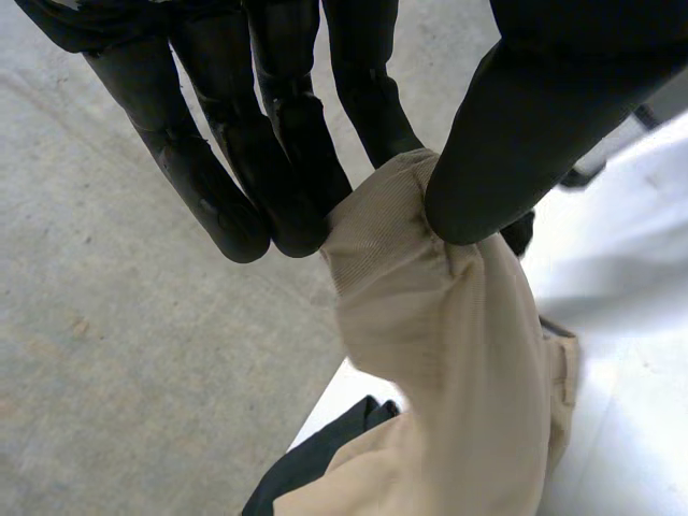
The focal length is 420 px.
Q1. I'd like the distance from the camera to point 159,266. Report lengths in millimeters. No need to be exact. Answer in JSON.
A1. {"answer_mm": 724}

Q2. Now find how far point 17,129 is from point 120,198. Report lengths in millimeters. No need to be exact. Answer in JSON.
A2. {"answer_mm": 179}

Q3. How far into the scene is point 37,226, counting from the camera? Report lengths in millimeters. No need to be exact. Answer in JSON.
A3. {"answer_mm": 660}

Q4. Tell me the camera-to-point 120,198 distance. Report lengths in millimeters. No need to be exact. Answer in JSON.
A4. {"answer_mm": 711}

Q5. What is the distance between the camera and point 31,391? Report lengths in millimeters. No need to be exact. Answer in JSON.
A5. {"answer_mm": 636}

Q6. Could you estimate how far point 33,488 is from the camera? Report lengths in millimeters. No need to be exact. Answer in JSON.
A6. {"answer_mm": 624}

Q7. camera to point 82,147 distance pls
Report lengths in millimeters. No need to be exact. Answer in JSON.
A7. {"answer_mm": 696}

